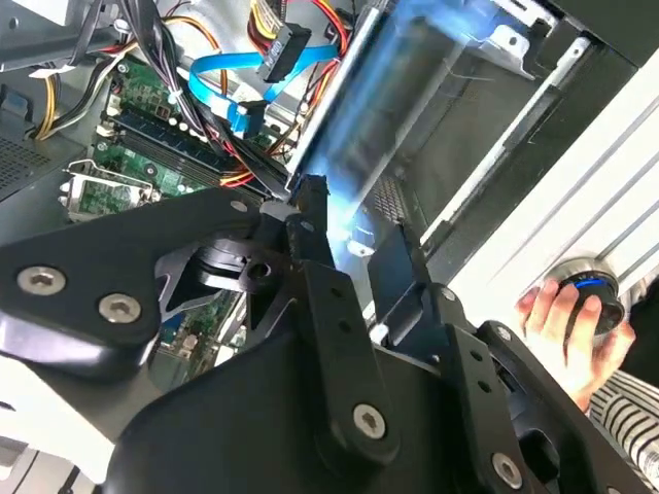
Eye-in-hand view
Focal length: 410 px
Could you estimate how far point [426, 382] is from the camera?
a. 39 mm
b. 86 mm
b
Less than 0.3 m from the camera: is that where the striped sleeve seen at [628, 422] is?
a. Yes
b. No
b
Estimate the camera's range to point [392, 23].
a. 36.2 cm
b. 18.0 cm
b
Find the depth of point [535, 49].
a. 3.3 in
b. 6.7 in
b
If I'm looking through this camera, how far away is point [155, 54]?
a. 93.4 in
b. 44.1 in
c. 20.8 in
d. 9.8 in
d
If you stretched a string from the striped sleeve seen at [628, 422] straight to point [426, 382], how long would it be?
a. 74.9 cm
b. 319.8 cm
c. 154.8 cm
a
